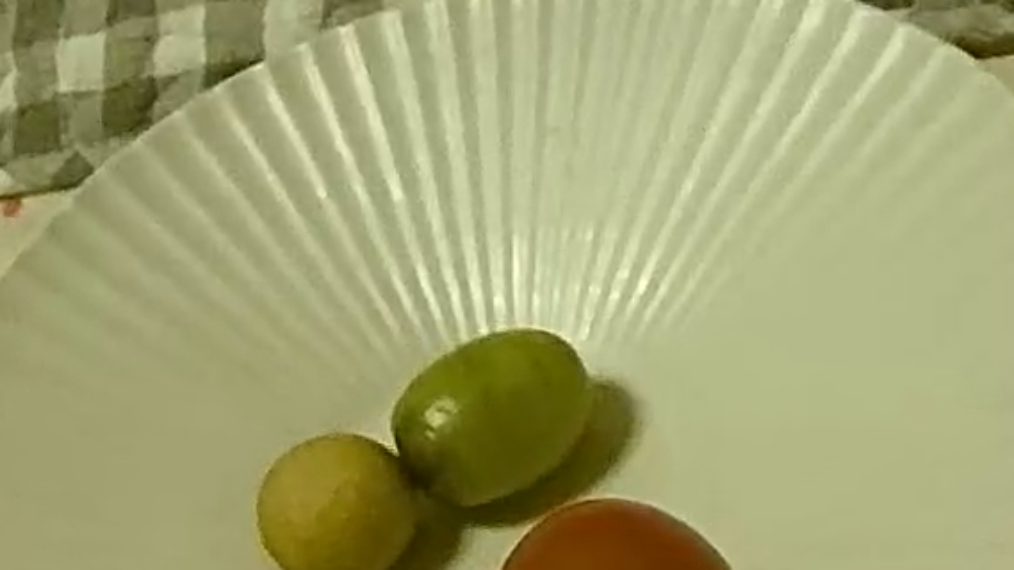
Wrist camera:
To decrease the gap between the pale round fruit located at x=335, y=508 and the green oval fruit located at x=490, y=412 by moving only the pale round fruit located at x=335, y=508, do I sweep it left or right in the image?
=> right
If the green oval fruit located at x=490, y=412 is pushed straight away from the pale round fruit located at x=335, y=508, which way does the green oval fruit located at x=490, y=412 slide in the image, right or left?
=> right
